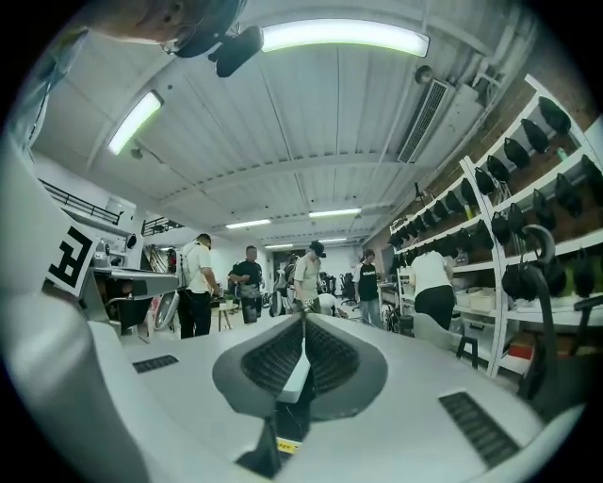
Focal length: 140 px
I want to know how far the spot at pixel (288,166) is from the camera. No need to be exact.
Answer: Roughly 211 cm from the viewpoint.
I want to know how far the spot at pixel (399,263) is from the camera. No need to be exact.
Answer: Roughly 241 cm from the viewpoint.
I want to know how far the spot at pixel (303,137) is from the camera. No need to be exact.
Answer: Roughly 172 cm from the viewpoint.
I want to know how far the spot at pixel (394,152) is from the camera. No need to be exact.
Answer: Roughly 191 cm from the viewpoint.
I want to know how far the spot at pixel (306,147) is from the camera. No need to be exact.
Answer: Roughly 191 cm from the viewpoint.
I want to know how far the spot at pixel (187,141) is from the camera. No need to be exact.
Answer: Roughly 144 cm from the viewpoint.
